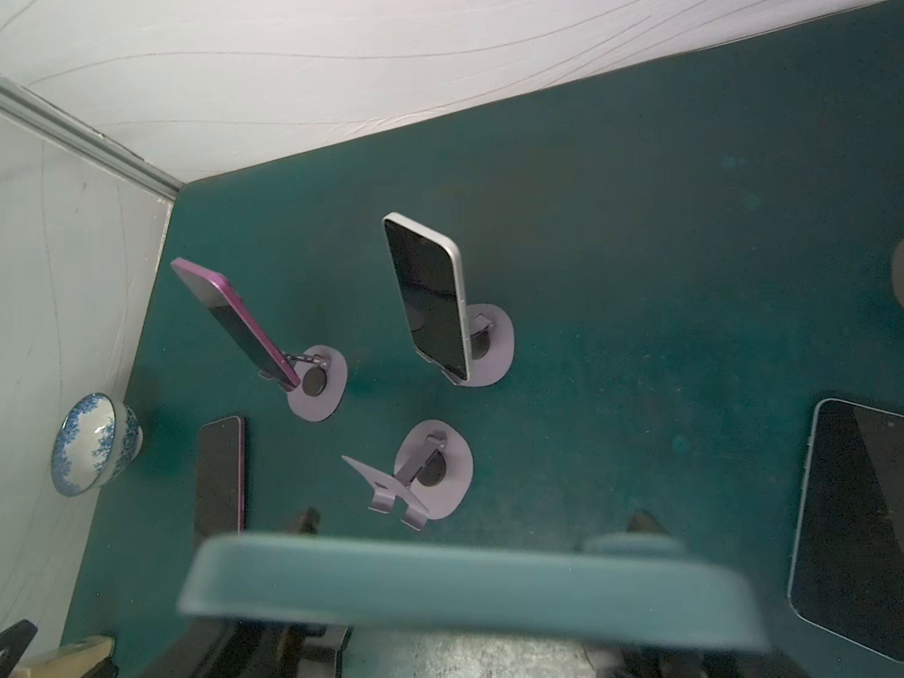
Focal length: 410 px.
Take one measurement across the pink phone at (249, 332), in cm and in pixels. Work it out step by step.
Real size ≈ 14.8 cm
Edges: (187, 260), (296, 386)
Apparent size = sqrt((296 - 187)^2 + (386 - 260)^2) = 167 px
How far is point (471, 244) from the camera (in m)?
0.477
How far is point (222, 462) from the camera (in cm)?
50.3
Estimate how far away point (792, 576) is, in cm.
29.3
